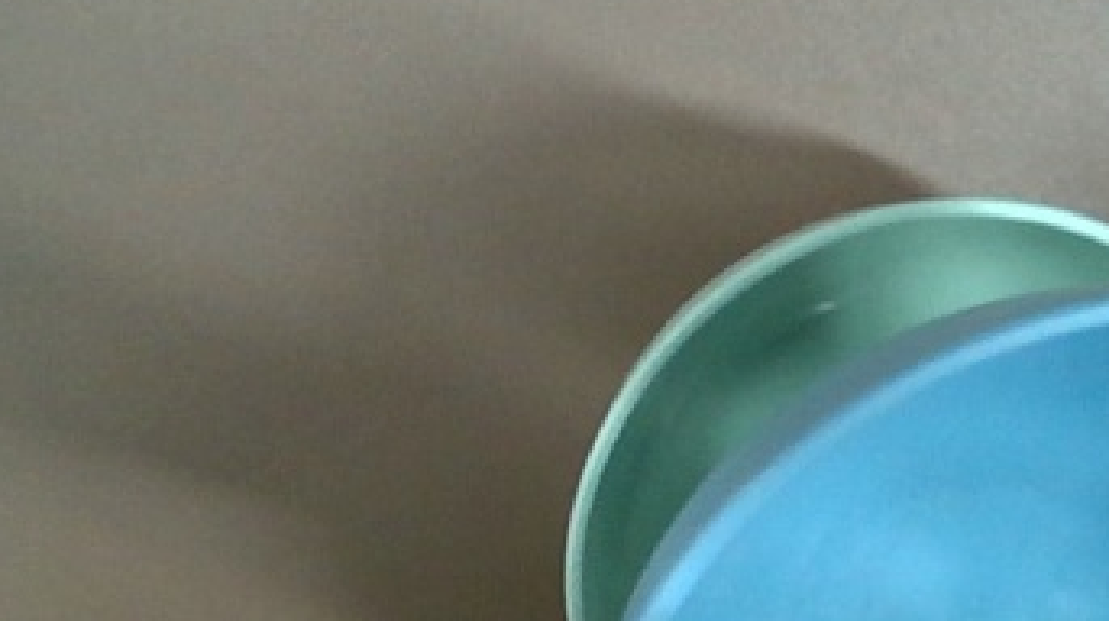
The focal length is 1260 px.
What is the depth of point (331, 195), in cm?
24.8
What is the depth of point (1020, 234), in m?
0.214
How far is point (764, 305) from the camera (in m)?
0.224
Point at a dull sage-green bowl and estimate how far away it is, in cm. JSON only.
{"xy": [806, 328], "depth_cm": 23.8}
